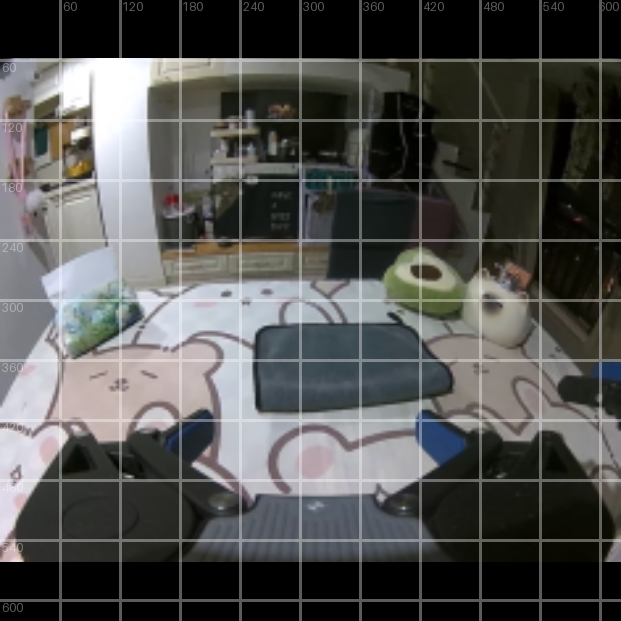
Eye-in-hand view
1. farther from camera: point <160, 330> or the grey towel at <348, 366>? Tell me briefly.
Point <160, 330> is the more distant one.
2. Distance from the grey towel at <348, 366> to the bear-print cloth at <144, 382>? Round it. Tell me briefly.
I'd say 1 foot.
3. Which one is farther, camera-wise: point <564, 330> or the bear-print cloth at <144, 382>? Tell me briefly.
I think point <564, 330>.
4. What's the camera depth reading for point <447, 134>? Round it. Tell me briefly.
I'd say 6 feet.
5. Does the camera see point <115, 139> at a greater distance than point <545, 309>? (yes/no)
No
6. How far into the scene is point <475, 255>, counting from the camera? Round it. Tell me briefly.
Estimated at 8 feet.
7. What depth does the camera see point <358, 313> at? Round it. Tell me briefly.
Its depth is about 2 feet.
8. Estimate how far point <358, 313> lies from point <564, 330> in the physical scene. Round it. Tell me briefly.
I'd say 8 feet.
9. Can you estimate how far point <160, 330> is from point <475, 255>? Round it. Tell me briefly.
Best guess: 9 feet.
